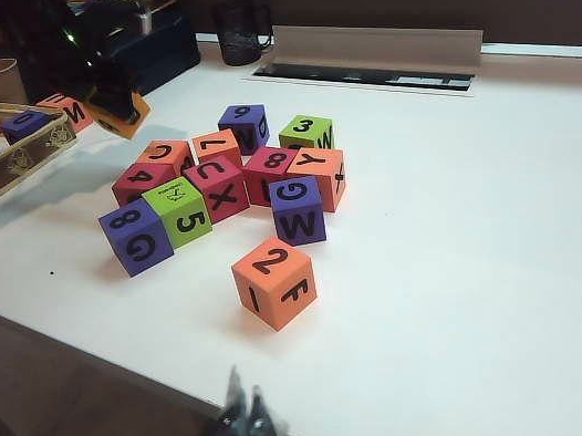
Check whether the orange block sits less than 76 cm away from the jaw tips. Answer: Yes
